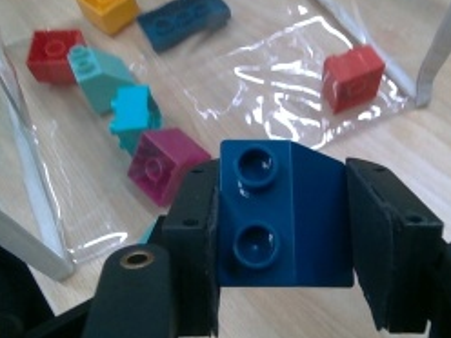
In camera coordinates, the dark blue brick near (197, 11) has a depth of 297 mm.
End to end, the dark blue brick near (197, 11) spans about 63 mm.
